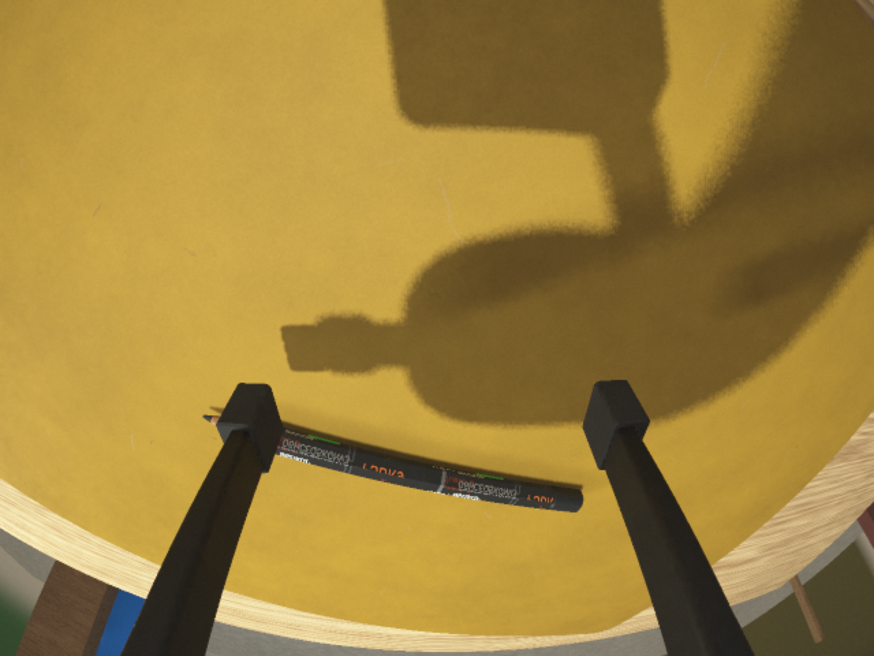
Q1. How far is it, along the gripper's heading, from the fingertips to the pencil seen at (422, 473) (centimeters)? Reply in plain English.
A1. I'd say 2.0 centimetres.

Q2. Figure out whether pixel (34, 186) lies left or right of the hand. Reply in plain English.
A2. Pixel (34, 186)? left.

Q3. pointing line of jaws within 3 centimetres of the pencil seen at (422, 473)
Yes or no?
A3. No.

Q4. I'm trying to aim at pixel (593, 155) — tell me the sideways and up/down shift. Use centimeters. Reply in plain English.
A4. Move 3.9 centimetres right and 5.6 centimetres up to align with pixel (593, 155).

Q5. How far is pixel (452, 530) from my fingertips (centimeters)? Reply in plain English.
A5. Close to 10.4 centimetres.

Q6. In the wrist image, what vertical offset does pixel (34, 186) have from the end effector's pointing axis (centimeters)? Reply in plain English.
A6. Offset is 6.2 centimetres up.

